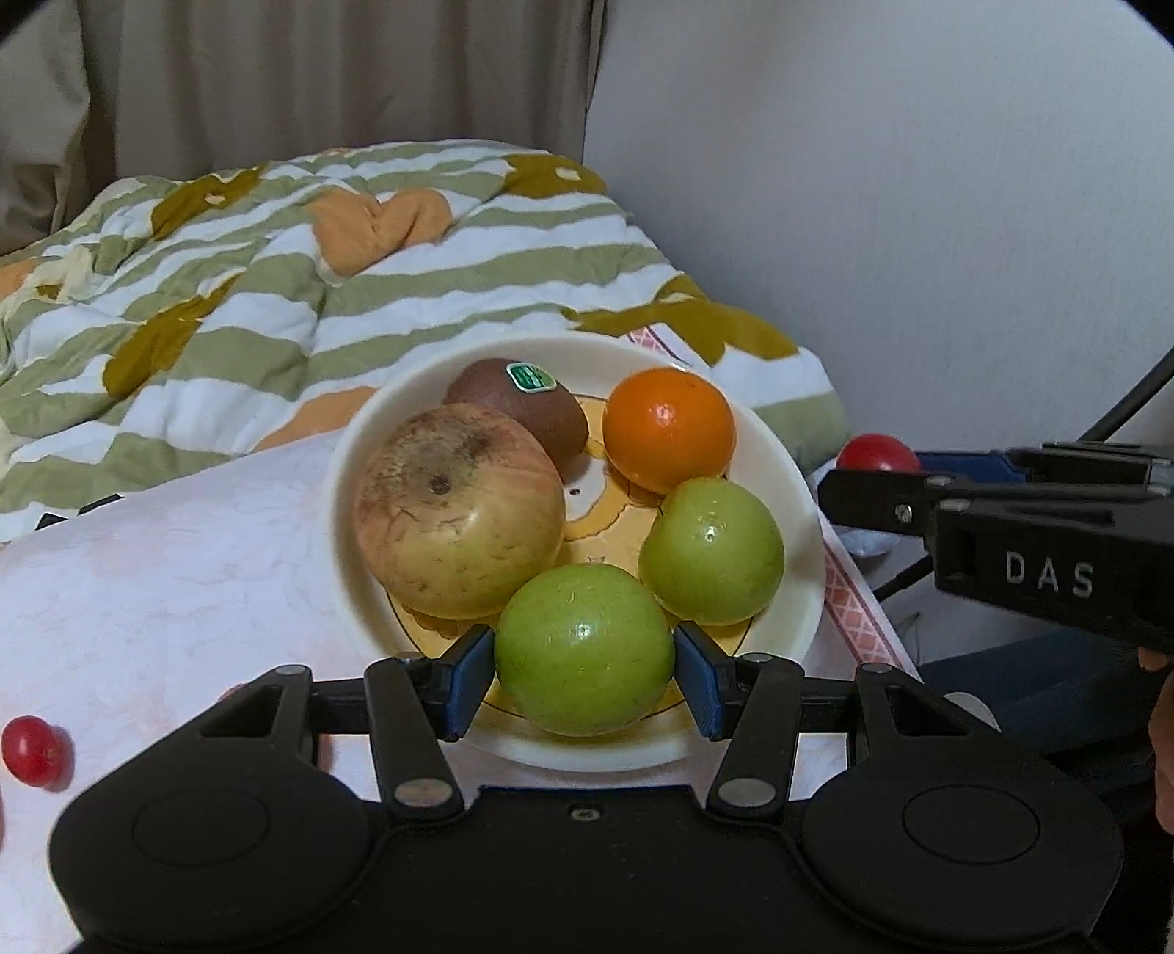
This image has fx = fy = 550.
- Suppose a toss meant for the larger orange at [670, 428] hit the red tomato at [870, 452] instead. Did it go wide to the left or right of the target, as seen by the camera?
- Right
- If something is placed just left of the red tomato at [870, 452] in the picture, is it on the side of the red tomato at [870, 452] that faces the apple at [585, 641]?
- Yes
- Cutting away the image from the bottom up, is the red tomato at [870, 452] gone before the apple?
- No
